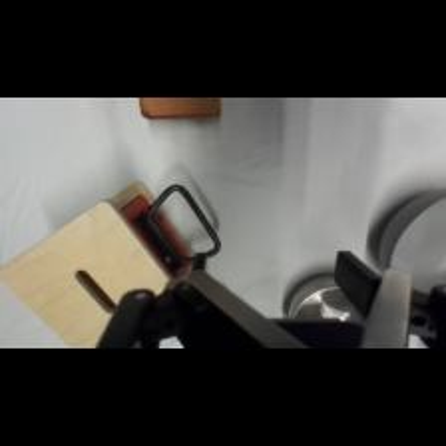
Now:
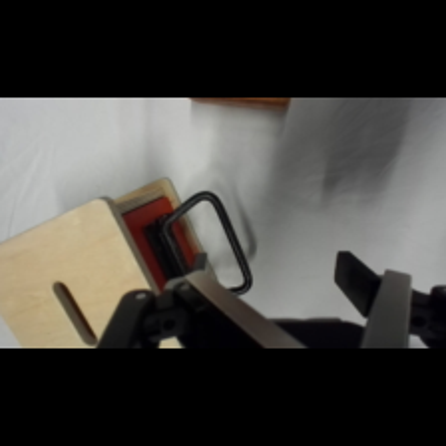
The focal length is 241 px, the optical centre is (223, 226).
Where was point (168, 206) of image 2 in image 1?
[145, 202]
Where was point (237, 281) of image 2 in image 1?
[210, 247]
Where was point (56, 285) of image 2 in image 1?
[77, 273]
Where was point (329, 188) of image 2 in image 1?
[260, 167]
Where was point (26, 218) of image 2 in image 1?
[18, 237]
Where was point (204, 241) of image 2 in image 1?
[178, 225]
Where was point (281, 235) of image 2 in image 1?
[235, 208]
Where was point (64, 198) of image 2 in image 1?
[52, 213]
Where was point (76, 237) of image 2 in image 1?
[89, 233]
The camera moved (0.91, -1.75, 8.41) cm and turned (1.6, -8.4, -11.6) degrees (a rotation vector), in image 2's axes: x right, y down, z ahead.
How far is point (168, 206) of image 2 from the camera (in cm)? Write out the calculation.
Match in image 1: (145, 202)
Lens distortion: small
Corrected for the turn = (145, 202) rotated by (-1.6, 8.4, 11.6) degrees = (188, 198)
Shift in x = 188 − 168 = 20 px
Pixels from centre = 188 − 223 = -35 px
Depth = (focal length × move right − pixels from centre × move ahead) ÷ shift = (241 × 0.91 − (-35) × 8.41) ÷ 20 = (219.31 − (-294.35)) ÷ 20 = 513.66 ÷ 20 = 25.7 cm
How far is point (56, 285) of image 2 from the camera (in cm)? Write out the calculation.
Match in image 1: (77, 273)
Lens distortion: small
Corrected for the turn = (77, 273) rotated by (-1.6, 8.4, 11.6) degrees = (115, 251)
Shift in x = 115 − 56 = 59 px
Pixels from centre = 115 − 223 = -108 px
Depth = (focal length × move right − pixels from centre × move ahead) ÷ shift = (241 × 0.91 − (-108) × 8.41) ÷ 59 = (219.31 − (-908.28)) ÷ 59 = 1127.59 ÷ 59 = 19.1 cm
